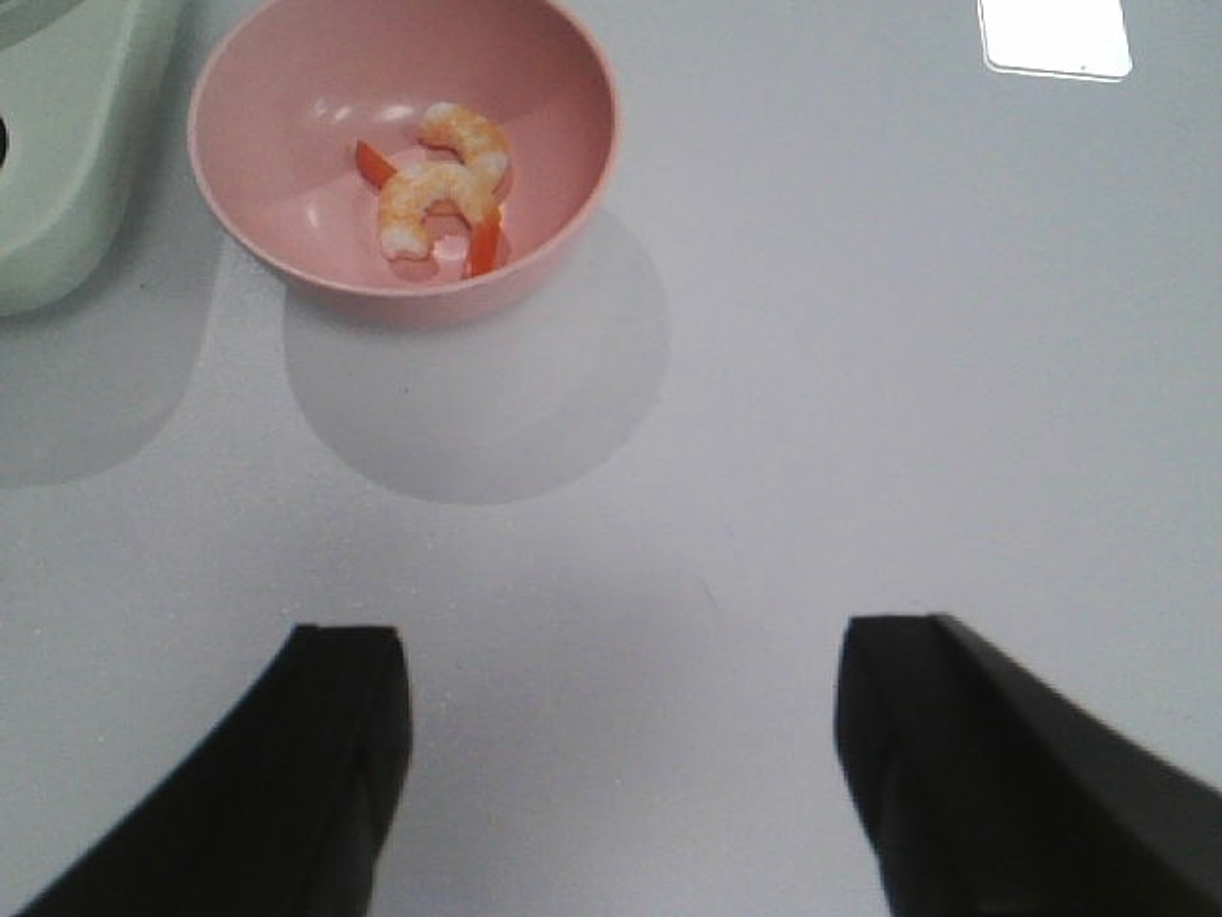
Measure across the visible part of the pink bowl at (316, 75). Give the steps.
Physical size ≈ 12.7 cm
Edges: (191, 161), (611, 161)
Size in pixels = 611 − 191 = 420 px
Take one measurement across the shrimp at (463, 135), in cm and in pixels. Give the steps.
Physical size ≈ 3.7 cm
Edges: (426, 110), (506, 165)
Size in pixels = √((506 − 426)² + (165 − 110)²) = 97 px
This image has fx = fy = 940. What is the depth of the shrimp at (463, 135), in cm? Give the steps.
Depth = focal length × physical size ÷ size in pixels = 940 × 3.7 ÷ 97 = 35.9 cm
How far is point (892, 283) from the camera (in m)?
0.356
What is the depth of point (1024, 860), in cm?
7.7
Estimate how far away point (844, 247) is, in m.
0.361
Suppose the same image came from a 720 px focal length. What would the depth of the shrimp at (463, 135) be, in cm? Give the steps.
Depth = focal length × physical size ÷ size in pixels = 720 × 3.7 ÷ 97 = 27.5 cm
